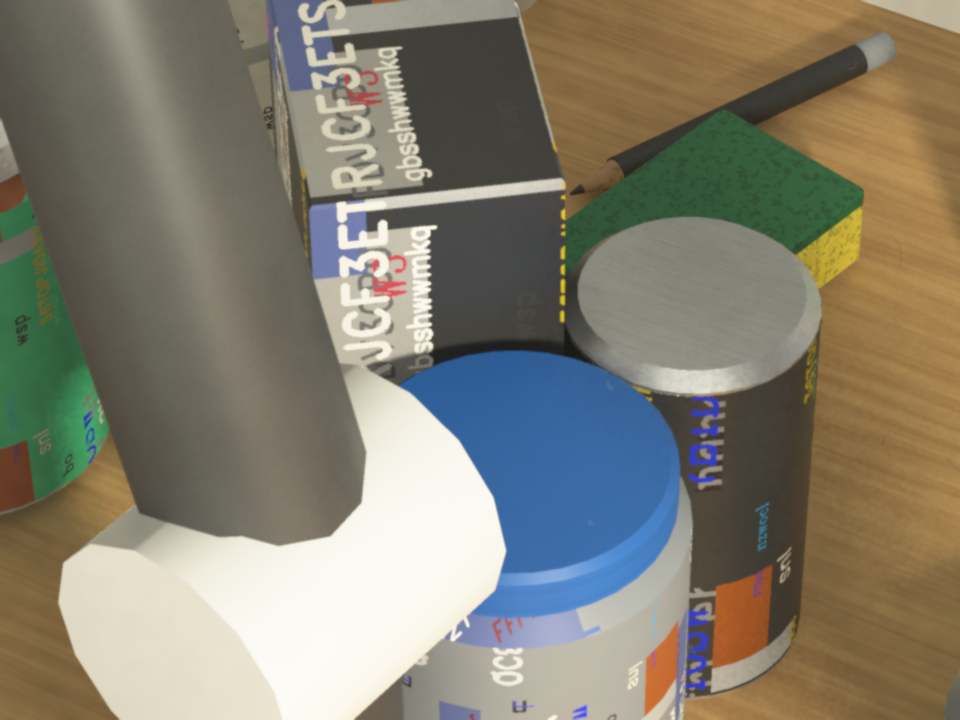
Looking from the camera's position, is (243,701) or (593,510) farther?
(593,510)

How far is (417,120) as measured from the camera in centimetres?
92.8

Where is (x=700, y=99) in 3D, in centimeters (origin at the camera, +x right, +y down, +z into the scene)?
(7.0, -8.3, 120.5)

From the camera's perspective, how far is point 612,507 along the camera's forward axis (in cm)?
89.6

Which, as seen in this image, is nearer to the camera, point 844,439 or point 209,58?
point 209,58

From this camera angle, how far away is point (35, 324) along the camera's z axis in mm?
1026

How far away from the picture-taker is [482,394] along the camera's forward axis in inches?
36.40

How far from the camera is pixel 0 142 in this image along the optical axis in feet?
3.233

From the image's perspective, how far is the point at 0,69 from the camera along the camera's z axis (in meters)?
0.742

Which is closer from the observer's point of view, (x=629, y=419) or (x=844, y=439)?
(x=629, y=419)

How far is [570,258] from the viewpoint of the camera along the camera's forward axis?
1107mm

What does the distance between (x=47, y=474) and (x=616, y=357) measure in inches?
7.90

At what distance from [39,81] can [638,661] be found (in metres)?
0.249

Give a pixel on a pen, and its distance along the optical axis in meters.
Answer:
(757, 104), 1.189 meters

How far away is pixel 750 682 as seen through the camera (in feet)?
3.338

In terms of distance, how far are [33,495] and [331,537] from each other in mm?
282

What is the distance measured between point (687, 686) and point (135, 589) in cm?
25.0

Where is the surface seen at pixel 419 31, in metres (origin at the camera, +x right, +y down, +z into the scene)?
(-0.015, -0.083, 0.954)
